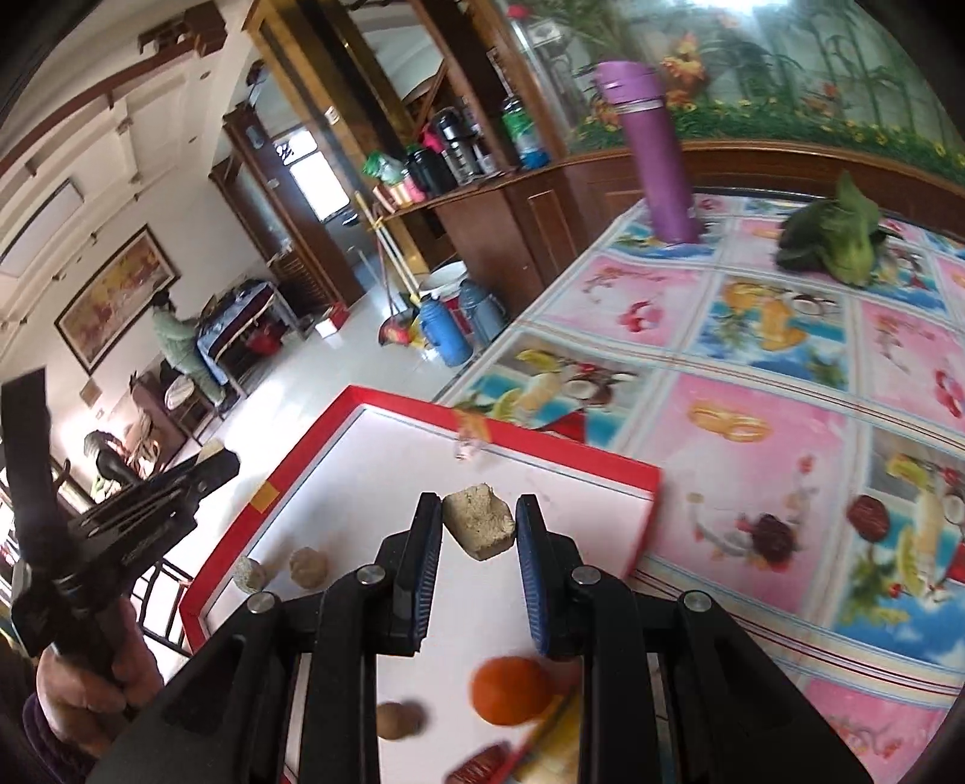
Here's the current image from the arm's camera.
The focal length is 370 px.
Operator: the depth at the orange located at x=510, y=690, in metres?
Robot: 0.111
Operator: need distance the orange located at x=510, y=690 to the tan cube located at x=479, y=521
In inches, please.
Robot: 2.8
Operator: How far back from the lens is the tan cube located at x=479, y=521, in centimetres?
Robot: 11.7
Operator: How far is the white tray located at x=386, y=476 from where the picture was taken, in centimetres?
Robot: 26.1
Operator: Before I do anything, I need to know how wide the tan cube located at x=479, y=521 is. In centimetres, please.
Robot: 2.1
